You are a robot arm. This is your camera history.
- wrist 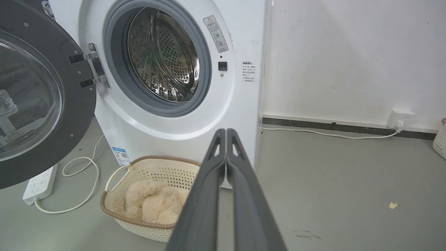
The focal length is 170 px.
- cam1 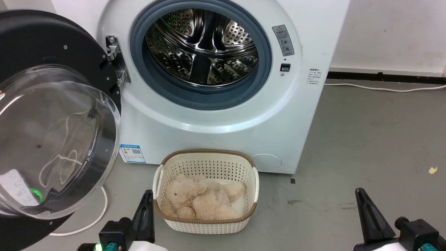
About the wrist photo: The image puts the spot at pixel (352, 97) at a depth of 85.5 cm.
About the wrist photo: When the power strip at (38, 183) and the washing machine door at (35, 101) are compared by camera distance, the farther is the power strip.
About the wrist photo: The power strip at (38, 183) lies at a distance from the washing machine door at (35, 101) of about 52.3 cm.
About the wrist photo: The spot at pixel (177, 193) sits 57.5 cm from the camera.
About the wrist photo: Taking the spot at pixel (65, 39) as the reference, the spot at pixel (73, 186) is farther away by 27.9 cm.
